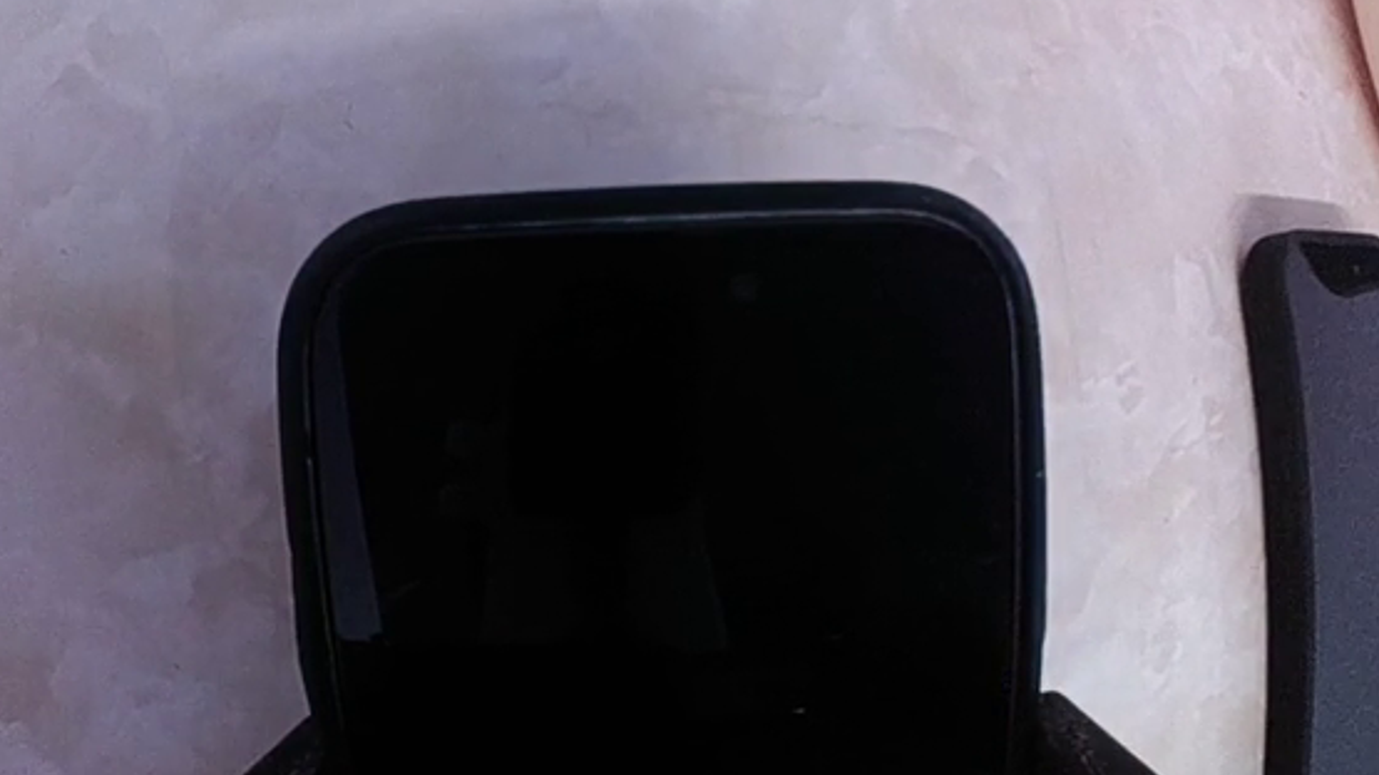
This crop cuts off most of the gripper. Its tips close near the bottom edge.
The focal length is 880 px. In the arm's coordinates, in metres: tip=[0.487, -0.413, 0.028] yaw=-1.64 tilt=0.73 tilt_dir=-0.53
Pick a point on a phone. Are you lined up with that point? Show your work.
Phone: at (1323, 291)
Spot straight below the gripper: (687, 754)
Offset right in the picture: about 0.162 m
Offset up in the picture: about 0.066 m
Picture right, in the arm's axes = (cos(yaw), sin(yaw)) = (cos(-1.64), sin(-1.64)) = (-0.069, -0.998)
Picture up, in the arm's axes = (-sin(yaw), cos(yaw)) = (0.998, -0.069)
Move = offset right * picture right + offset up * picture up = 0.162 * (-0.069, -0.998) + 0.066 * (0.998, -0.069) = (0.055, -0.166) m
New position = tip + move = (0.487, -0.413) + (0.055, -0.166) = (0.542, -0.579) m
Distance to move = sqrt(0.055^2 + (-0.166)^2) = 0.175 m
Lined up (within 0.02 m)? 0.175 >= 0.02, so no
